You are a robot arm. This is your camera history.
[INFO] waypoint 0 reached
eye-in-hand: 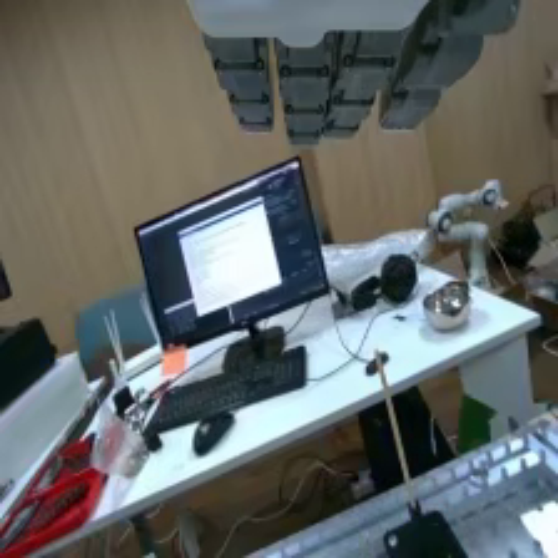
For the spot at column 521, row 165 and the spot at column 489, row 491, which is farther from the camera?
spot at column 521, row 165
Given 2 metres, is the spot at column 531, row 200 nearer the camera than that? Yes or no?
no
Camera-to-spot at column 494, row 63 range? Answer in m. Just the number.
2.71
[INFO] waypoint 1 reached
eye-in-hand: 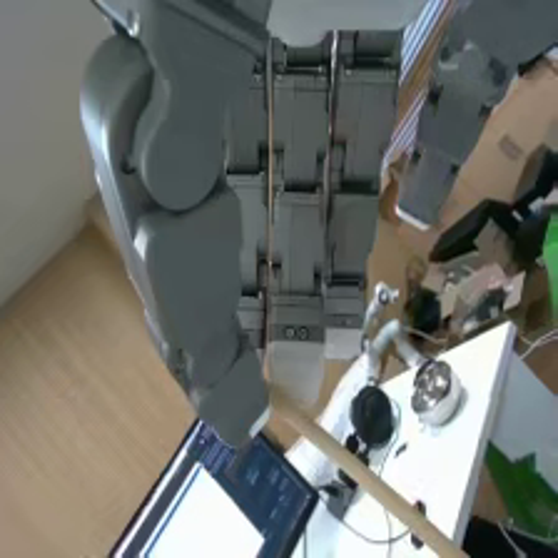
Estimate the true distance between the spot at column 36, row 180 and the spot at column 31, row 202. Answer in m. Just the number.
0.13
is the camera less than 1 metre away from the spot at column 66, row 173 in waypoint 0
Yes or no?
no
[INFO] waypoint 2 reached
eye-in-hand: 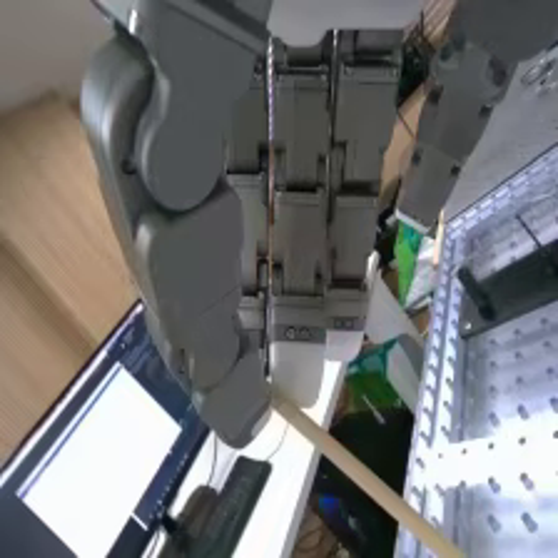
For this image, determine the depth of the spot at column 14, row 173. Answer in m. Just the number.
2.31
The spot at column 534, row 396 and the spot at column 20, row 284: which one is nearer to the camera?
spot at column 534, row 396
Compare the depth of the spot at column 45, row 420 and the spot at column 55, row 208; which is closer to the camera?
spot at column 45, row 420
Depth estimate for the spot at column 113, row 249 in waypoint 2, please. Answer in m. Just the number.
2.49
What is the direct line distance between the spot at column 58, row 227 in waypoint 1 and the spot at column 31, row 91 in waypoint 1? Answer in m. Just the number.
0.93
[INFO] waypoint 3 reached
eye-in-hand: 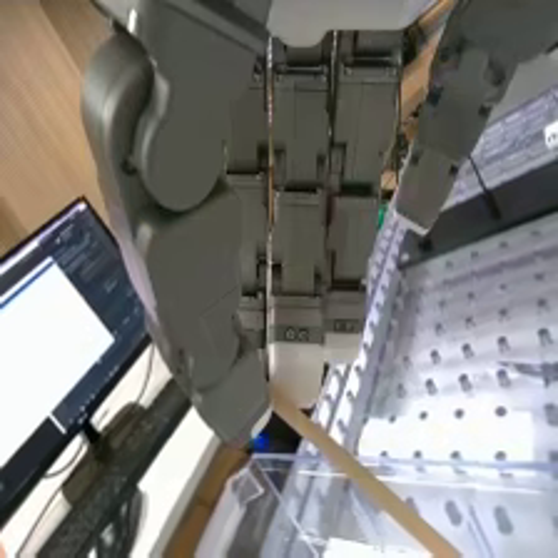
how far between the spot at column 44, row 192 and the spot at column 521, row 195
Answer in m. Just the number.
2.57
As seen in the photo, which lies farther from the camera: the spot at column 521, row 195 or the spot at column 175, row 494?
spot at column 175, row 494
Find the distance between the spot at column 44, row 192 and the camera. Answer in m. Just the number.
2.16
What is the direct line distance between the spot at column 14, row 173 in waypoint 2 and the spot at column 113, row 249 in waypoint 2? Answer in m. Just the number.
0.73
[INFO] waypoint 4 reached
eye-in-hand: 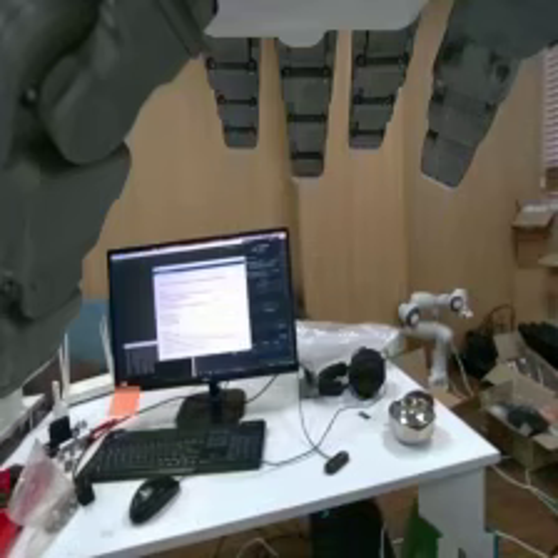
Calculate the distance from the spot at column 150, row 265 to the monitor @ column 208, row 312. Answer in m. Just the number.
0.20
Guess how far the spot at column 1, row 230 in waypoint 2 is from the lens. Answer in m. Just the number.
2.17
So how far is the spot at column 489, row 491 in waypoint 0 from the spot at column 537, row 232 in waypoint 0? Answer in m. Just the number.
2.92
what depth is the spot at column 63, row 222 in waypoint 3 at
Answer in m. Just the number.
0.83
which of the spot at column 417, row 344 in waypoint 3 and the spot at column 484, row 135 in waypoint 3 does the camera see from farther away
spot at column 484, row 135 in waypoint 3
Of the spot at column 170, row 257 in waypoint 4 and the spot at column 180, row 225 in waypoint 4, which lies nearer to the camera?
spot at column 170, row 257 in waypoint 4
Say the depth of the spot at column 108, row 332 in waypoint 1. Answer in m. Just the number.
2.49
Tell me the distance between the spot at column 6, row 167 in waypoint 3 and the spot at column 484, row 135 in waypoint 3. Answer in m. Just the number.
2.55
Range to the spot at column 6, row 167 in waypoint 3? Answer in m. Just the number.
2.07
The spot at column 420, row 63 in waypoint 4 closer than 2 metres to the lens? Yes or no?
no
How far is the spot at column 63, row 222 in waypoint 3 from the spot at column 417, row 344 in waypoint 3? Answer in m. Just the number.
0.86
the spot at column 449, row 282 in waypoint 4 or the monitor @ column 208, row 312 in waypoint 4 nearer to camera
monitor @ column 208, row 312 in waypoint 4
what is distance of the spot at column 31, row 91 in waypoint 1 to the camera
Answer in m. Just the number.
1.69
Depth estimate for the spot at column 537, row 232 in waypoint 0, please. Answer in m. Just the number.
2.67
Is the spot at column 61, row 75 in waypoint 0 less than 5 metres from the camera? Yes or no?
yes
